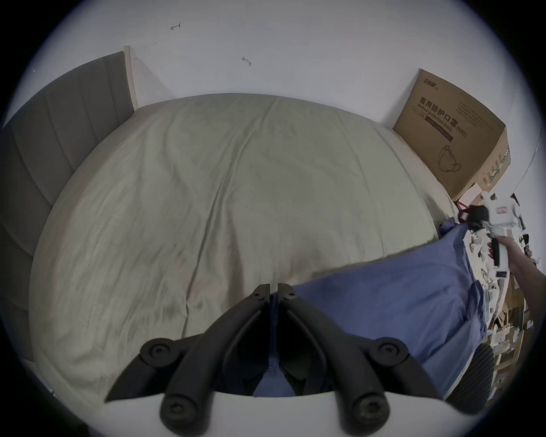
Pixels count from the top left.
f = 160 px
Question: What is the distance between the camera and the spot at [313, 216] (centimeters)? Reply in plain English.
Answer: From where the picture was taken, the spot at [313, 216] is about 23.3 cm away.

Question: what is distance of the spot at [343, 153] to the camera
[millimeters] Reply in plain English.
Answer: Along the camera's viewing axis, the spot at [343, 153] is 362 mm out.

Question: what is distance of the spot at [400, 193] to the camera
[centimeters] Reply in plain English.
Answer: The spot at [400, 193] sits 31.5 cm from the camera.

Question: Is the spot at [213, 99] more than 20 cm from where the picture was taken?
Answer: Yes.

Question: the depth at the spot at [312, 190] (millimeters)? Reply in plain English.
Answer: The spot at [312, 190] has a depth from the camera of 264 mm.

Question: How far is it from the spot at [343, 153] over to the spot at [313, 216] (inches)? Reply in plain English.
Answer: A string stretched from the spot at [343, 153] to the spot at [313, 216] would measure 9.3 in.

